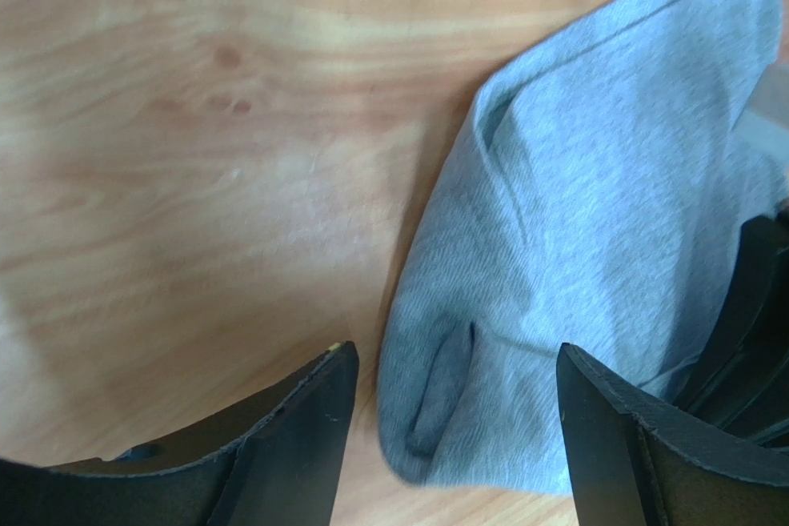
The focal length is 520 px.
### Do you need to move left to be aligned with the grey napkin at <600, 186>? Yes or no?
no

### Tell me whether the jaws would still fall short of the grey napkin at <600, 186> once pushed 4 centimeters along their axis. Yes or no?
yes

